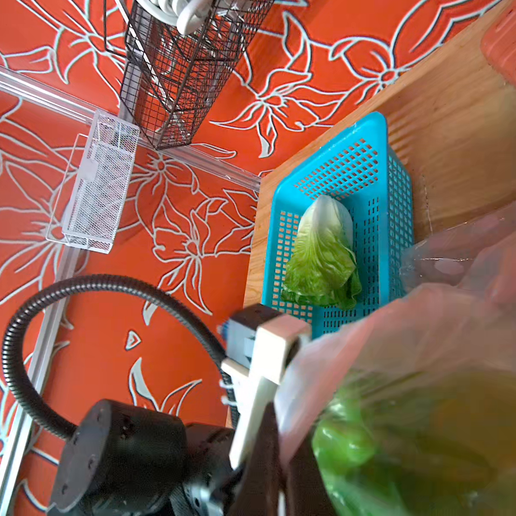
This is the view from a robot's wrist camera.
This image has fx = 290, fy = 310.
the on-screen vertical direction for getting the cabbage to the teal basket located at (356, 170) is up
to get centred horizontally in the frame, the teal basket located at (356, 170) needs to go left.
